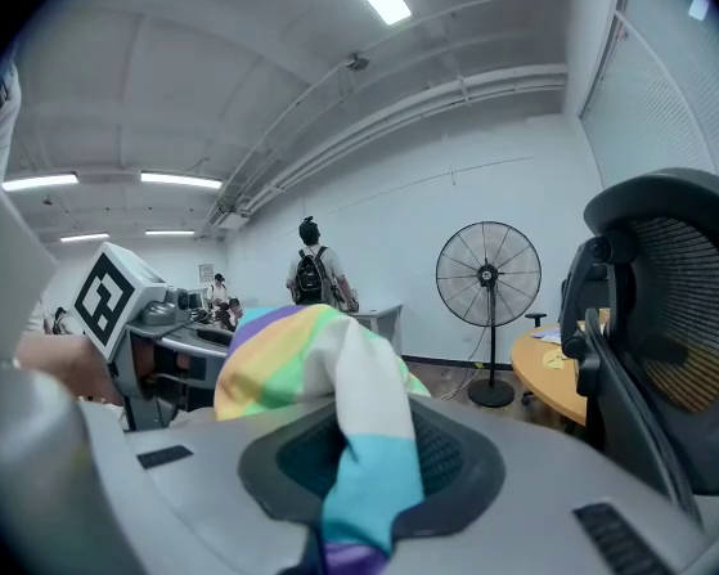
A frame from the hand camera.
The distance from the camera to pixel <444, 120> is 1.688 m.
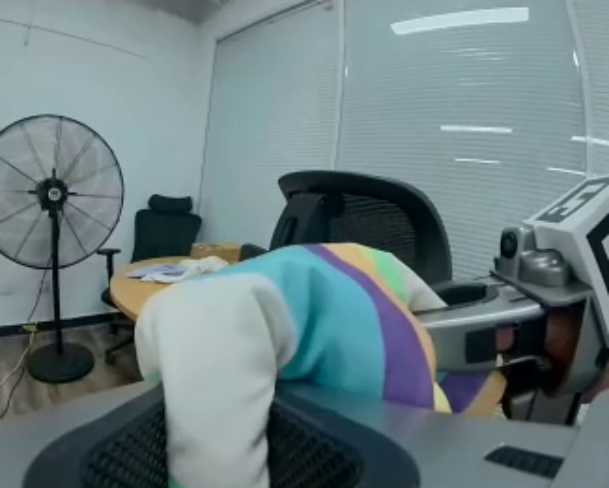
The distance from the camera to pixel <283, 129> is 1.592 m.
